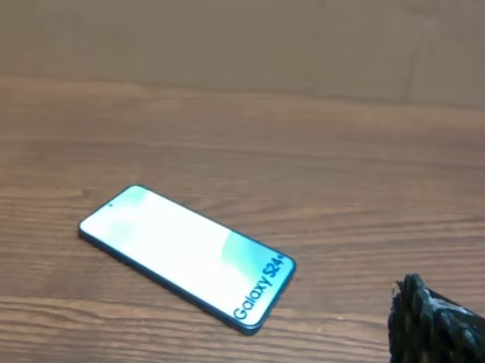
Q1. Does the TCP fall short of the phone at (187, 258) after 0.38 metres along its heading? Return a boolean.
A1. false

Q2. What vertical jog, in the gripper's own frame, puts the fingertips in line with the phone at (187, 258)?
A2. down 0.143 metres

